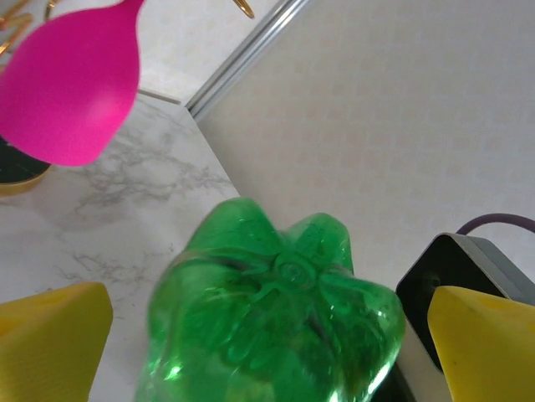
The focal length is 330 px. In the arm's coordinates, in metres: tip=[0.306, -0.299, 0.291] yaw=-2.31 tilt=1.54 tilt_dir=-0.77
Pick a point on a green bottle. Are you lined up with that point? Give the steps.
Green bottle: pixel (257, 275)
Spot straight below the gripper: (269, 301)
Offset right in the picture: about -0.015 m
Offset up in the picture: about -0.008 m (measured parallel to the ground, though from here the point appears above the landing spot)
Picture right, in the arm's axes = (cos(yaw), sin(yaw)) = (cos(-2.31), sin(-2.31)) = (-0.674, -0.739)
Picture up, in the arm's axes = (-sin(yaw), cos(yaw)) = (0.739, -0.674)
Move = offset right * picture right + offset up * picture up = -0.015 * (-0.674, -0.739) + (-0.008) * (0.739, -0.674) = (0.004, 0.016) m
New position = tip + move = (0.306, -0.299) + (0.004, 0.016) = (0.310, -0.283) m
Length of the move = sqrt(0.004^2 + 0.016^2) = 0.016 m
Lined up (within 0.02 m)? 0.016 < 0.02, so yes
